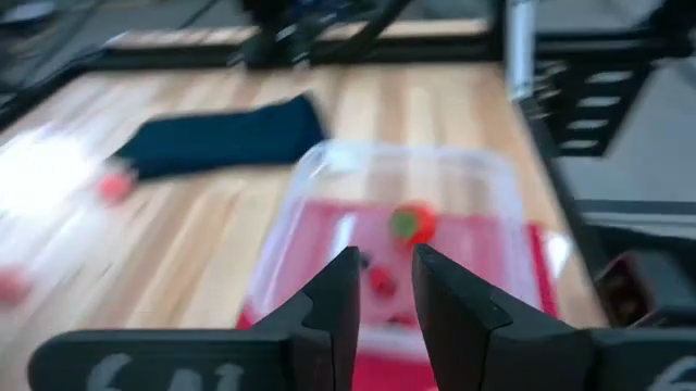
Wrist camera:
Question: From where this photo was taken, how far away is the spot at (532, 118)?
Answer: 0.433 m or so.

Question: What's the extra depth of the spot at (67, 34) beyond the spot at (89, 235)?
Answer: About 2.566 m further away.

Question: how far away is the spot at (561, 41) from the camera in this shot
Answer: Approximately 0.542 m.

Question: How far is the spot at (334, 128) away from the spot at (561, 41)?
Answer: About 0.392 m.

